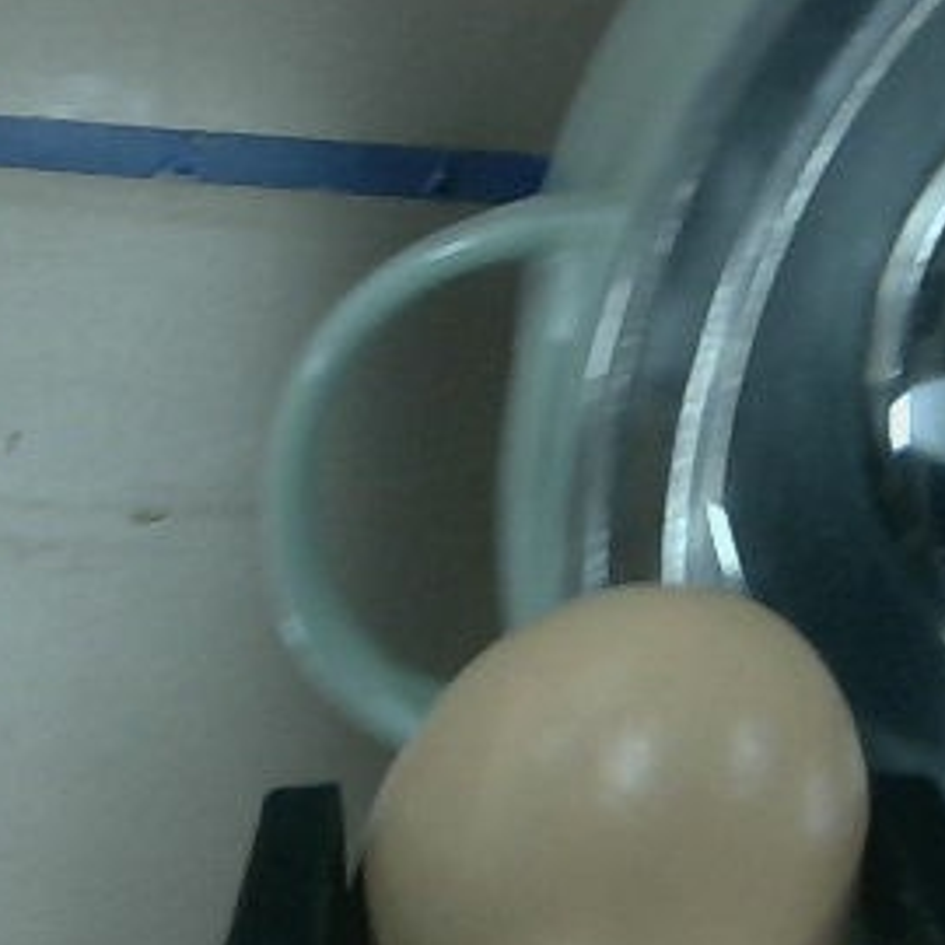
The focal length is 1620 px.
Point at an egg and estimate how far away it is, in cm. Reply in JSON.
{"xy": [610, 852], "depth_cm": 12.8}
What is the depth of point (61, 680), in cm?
32.6
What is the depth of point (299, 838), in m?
0.14
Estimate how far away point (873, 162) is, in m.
0.27
